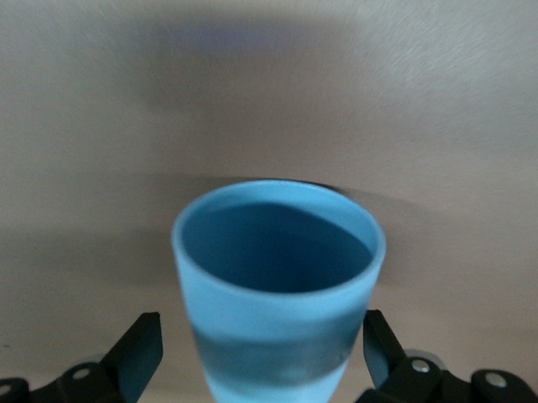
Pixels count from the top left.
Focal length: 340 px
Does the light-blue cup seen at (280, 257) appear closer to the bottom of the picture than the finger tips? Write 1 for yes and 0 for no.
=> 0
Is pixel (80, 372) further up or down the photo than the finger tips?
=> down
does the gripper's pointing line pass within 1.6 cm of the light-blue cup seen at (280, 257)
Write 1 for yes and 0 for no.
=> 0
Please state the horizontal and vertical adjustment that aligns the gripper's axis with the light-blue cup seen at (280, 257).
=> right: 0.8 cm / up: 2.5 cm
